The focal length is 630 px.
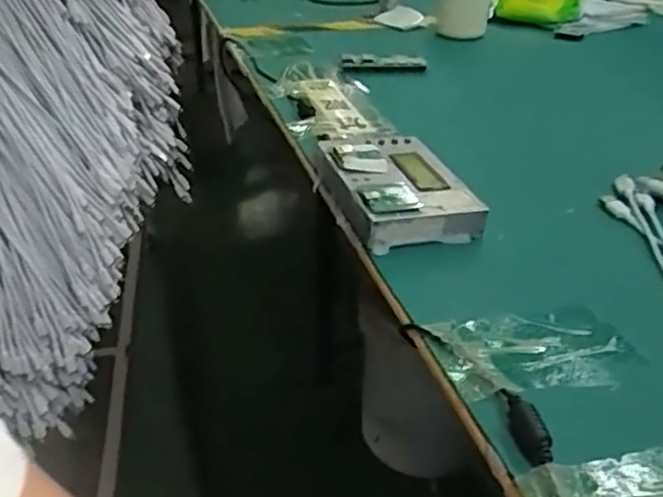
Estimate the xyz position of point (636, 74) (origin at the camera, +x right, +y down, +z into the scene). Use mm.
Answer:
(464, -264, 960)

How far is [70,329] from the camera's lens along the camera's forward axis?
0.608 m

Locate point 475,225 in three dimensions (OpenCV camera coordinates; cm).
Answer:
(10.6, -1.7, 46.5)

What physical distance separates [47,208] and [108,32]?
0.246 m

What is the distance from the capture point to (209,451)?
1343 millimetres

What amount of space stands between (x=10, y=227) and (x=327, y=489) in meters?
0.894

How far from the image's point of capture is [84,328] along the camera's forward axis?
625 millimetres

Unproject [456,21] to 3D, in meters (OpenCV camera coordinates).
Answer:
(0.185, -0.336, 0.933)

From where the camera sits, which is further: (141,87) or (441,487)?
(441,487)

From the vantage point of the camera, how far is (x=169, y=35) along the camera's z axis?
1.053 meters

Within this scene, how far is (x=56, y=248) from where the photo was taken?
1.933 feet

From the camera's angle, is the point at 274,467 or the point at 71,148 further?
the point at 274,467

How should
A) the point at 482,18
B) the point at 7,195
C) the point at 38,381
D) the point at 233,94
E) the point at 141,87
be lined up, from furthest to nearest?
1. the point at 233,94
2. the point at 482,18
3. the point at 141,87
4. the point at 38,381
5. the point at 7,195

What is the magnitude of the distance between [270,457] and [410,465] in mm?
300

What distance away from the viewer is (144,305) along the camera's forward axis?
1.561 metres

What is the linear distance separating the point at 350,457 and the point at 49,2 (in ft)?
3.093

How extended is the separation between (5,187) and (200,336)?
1.057 meters

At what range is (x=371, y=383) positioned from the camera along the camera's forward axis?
1088 mm

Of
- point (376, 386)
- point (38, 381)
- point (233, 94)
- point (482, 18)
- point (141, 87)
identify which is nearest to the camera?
point (38, 381)

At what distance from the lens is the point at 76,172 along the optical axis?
613mm

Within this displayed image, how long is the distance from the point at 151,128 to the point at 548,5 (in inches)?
23.00

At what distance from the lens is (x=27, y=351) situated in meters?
0.576

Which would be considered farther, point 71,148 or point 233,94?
point 233,94
